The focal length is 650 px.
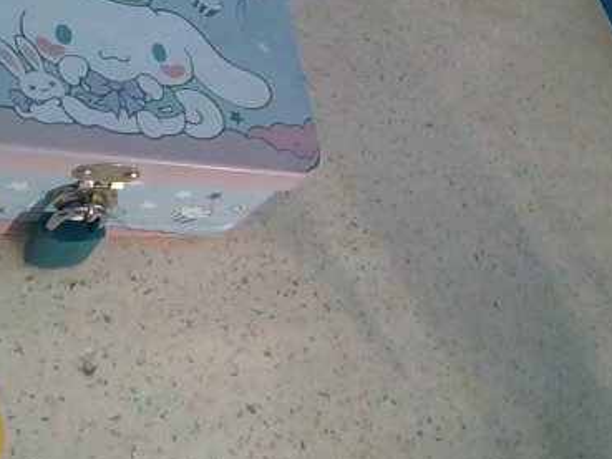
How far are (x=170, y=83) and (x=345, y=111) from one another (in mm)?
185

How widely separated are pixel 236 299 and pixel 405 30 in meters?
0.274

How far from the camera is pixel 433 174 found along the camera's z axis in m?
0.423

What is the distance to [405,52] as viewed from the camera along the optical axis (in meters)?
0.464

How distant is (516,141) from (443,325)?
0.652 ft

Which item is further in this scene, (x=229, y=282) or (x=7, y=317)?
(x=229, y=282)

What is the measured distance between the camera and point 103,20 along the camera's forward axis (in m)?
0.224

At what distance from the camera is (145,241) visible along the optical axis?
11.26 inches

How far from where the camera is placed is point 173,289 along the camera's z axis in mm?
285

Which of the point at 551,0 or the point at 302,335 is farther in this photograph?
the point at 551,0

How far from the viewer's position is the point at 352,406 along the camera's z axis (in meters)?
0.315

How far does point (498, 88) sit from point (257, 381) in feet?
1.118

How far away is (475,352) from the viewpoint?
1.239 feet

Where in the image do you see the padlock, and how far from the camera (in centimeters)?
[63, 242], 23.7 centimeters

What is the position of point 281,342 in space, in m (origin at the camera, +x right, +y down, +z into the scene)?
(-0.012, 0.052, 0.306)

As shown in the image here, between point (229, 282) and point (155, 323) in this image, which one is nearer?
point (155, 323)

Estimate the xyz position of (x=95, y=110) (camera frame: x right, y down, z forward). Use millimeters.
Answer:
(-69, -39, 209)

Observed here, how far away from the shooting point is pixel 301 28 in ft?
1.329
